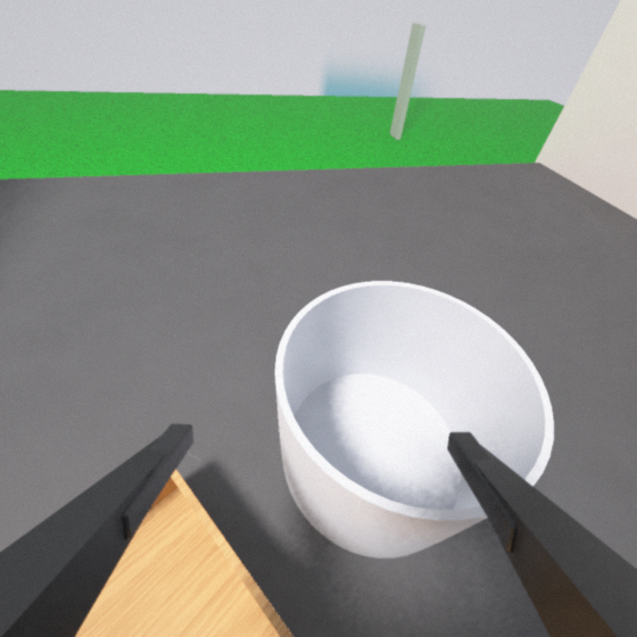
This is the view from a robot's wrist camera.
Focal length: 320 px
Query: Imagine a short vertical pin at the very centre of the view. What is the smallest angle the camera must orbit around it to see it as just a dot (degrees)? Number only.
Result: 44
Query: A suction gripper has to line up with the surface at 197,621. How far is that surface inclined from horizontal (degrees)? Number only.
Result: 0
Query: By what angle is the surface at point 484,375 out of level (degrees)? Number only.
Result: 89
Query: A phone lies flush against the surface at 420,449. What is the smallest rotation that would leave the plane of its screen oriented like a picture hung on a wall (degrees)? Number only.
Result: 90
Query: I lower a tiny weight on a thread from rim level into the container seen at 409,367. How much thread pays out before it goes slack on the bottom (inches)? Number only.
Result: 3.8
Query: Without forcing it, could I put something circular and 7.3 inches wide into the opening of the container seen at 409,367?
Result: no
